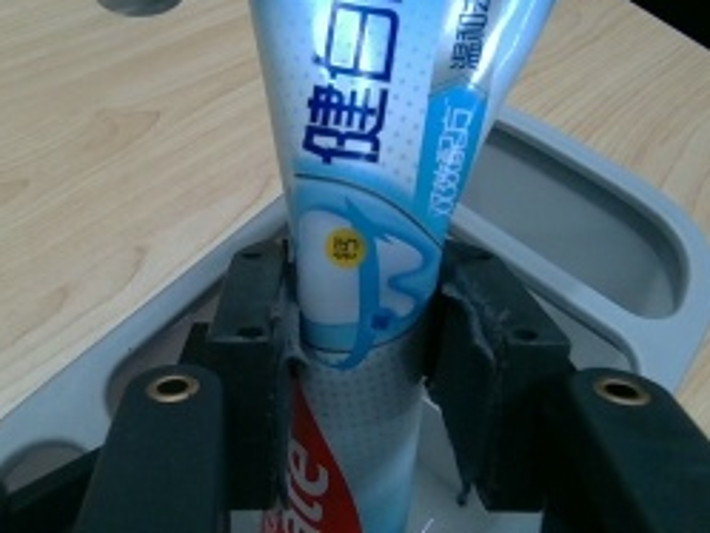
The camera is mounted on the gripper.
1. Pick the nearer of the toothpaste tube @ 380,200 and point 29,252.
The toothpaste tube @ 380,200.
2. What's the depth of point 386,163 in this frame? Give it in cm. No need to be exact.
~7 centimeters.
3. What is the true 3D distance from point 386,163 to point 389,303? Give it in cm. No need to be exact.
~2 centimeters.
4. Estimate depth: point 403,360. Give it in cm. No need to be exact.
~9 centimeters.
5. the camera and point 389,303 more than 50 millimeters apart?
Yep.
